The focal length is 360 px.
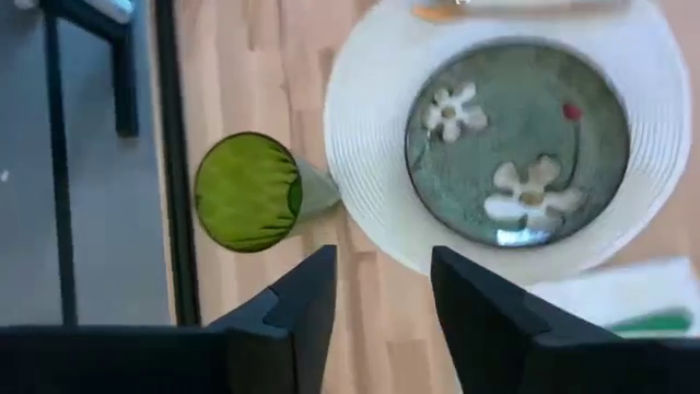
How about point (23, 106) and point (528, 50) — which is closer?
point (528, 50)

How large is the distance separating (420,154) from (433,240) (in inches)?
3.65

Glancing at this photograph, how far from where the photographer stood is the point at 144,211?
1.357m

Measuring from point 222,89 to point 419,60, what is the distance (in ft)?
0.787

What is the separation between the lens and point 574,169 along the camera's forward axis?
350mm

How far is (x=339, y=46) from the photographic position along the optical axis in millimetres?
409

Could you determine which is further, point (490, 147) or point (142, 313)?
point (142, 313)

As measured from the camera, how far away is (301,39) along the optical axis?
41.8cm

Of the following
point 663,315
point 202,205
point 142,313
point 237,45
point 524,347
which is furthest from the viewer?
point 142,313

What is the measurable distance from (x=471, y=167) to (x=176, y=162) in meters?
0.349

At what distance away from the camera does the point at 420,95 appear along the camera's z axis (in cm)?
36.4

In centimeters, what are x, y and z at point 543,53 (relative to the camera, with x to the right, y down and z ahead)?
(18.8, -14.8, 34.9)

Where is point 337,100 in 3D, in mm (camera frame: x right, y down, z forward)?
(-18, -116, 406)

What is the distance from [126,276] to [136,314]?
0.152 m

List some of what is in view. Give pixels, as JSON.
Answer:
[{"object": "glass", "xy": [251, 192]}]

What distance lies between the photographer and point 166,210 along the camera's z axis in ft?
1.410

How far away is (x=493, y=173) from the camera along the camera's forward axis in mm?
365

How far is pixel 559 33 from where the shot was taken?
1.196 ft
